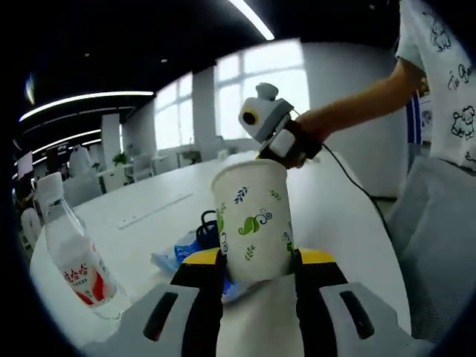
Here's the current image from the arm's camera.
depth reading for the white desk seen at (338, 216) ... 0.310 m.
required jaw opening for the paper cup ... 0.052 m.
